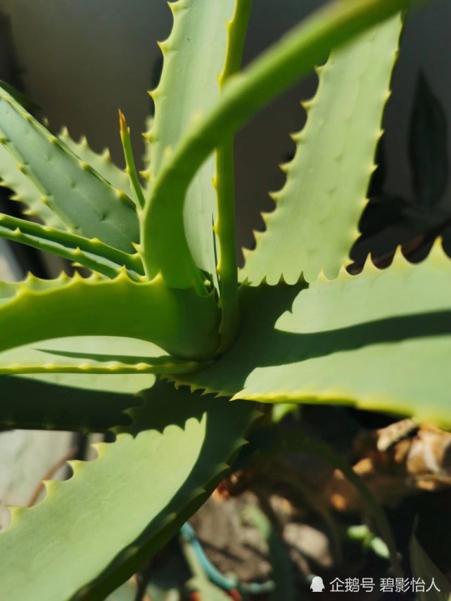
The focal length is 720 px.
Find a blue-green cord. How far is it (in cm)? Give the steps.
Position in the image: (217, 573)
Opposite edges: (180, 533), (262, 594)
Size in pixels = sqrt((262 - 180)^2 + (594 - 533)^2) = 102 px
True size ≈ 5.9 cm
Distance = focal length * true size / size in pixels = 720 * 5.9 / 102 = 41.6 cm
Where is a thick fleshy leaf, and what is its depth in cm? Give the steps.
Position in the image: (328, 165)
Opposite edges: (286, 281), (397, 15)
Size in pixels = sqrt((397 - 286)^2 + (281 - 15)^2) = 288 px
True size ≈ 13.2 cm
Distance = focal length * true size / size in pixels = 720 * 13.2 / 288 = 33.0 cm
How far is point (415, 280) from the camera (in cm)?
25.2
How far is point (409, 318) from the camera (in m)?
0.244
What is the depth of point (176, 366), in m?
0.310
